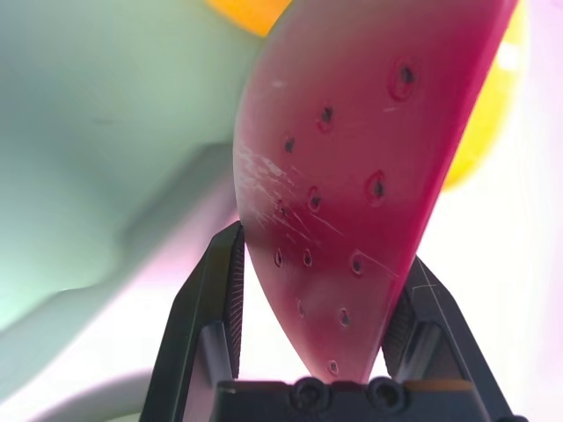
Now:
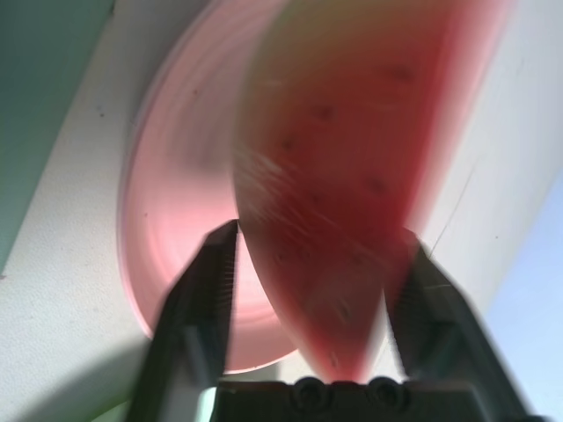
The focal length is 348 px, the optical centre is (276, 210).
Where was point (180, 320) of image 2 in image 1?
on the gripper
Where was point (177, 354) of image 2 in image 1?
on the gripper
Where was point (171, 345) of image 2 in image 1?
on the gripper
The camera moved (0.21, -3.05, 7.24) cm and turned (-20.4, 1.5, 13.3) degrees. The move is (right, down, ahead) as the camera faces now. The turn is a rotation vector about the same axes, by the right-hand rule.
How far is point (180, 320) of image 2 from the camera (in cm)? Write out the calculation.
Match in image 1: it moves with the camera, so can't triangulate
Depth by eye ≈ 8.1 cm
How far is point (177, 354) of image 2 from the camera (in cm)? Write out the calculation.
Match in image 1: it moves with the camera, so can't triangulate
Depth by eye ≈ 7.5 cm
